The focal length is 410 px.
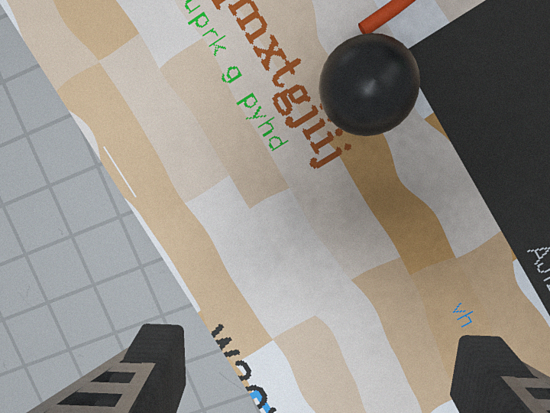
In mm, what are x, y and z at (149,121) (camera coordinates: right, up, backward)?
(-55, 38, -182)

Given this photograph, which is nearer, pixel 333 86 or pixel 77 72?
pixel 333 86

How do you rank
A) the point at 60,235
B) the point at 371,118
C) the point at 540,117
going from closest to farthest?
the point at 371,118 → the point at 540,117 → the point at 60,235

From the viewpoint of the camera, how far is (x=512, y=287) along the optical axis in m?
0.180

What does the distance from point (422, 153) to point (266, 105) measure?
0.229 feet

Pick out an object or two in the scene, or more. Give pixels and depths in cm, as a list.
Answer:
- ball [369,84]: 13.8 cm

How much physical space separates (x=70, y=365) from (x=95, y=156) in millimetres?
103

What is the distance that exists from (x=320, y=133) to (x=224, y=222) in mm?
58

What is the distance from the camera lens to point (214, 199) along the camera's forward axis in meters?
0.185

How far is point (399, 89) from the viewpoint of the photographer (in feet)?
0.458

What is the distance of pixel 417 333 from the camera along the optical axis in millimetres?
186

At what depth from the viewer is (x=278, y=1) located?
0.565 ft

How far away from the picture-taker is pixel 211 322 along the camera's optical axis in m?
0.192

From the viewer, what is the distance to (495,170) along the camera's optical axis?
0.174m

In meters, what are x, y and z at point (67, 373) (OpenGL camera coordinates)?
(-0.101, -0.081, -0.202)

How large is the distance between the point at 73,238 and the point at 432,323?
0.169 meters

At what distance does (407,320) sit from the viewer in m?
0.185
